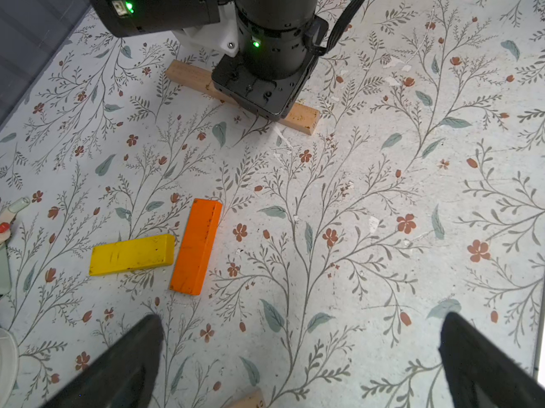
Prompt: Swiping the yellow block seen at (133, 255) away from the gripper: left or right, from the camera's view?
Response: left

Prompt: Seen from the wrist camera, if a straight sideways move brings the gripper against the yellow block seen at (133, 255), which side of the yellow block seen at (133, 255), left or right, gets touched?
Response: right

